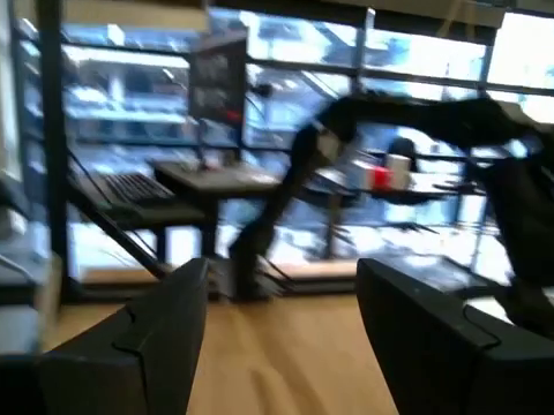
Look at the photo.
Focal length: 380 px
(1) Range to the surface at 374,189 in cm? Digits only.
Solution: 252
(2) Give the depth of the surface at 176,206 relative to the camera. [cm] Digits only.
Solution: 118
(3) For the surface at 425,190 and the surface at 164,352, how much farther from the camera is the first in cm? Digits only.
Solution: 261
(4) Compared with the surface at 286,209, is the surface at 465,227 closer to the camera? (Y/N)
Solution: N
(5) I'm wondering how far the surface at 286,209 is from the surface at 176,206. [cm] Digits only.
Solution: 60
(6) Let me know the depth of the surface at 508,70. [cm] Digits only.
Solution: 412
